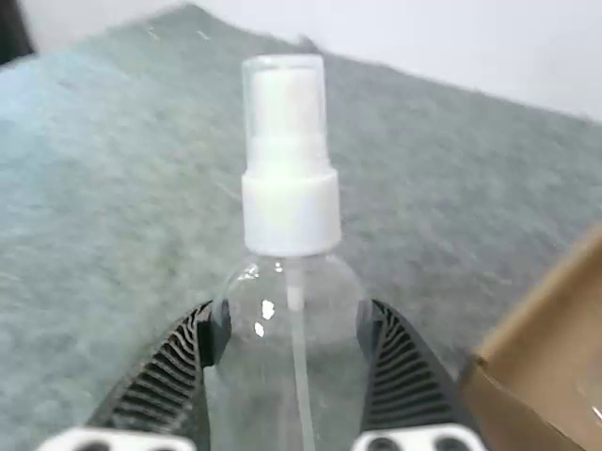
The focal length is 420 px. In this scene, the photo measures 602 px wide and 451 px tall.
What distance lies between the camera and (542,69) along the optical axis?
35.0 centimetres

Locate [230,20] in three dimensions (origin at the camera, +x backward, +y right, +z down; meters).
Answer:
(-0.511, -0.094, -0.248)

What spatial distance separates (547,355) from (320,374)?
15.3cm

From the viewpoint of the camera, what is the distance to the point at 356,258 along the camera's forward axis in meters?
0.250

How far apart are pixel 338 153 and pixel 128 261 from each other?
0.535 ft

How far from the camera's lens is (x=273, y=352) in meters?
0.108

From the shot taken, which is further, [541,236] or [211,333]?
[541,236]

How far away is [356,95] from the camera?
1.244 feet

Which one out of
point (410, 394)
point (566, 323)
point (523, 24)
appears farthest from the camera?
point (523, 24)

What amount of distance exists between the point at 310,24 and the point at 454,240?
1.009ft

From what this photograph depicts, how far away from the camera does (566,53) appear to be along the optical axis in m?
0.335

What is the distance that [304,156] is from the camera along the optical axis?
100 millimetres

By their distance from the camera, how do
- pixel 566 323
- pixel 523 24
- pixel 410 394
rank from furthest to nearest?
pixel 523 24 > pixel 566 323 > pixel 410 394

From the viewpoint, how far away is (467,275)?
23.9cm

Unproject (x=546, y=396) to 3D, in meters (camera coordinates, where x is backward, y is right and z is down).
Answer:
(-0.197, 0.110, 0.079)

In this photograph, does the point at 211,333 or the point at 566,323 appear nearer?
the point at 211,333

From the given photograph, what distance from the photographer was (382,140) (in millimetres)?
328

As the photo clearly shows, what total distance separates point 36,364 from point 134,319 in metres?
0.051

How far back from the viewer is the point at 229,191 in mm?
293

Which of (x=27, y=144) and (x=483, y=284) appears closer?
(x=483, y=284)

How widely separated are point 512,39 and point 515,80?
3.3cm

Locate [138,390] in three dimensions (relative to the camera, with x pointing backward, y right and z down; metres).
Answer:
(-0.087, -0.035, 0.034)

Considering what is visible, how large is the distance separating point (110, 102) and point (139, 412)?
364 mm
